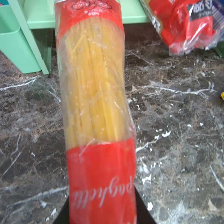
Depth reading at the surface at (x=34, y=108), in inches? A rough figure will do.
10
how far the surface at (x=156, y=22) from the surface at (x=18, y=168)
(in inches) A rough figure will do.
13
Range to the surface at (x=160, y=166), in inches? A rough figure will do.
10
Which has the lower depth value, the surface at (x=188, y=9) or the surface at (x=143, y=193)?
surface at (x=188, y=9)
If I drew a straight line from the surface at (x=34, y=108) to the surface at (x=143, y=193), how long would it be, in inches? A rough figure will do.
10
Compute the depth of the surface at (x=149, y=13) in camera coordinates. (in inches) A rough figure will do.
8
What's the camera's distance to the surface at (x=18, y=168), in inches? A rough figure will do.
9
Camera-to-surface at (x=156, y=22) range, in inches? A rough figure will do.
8
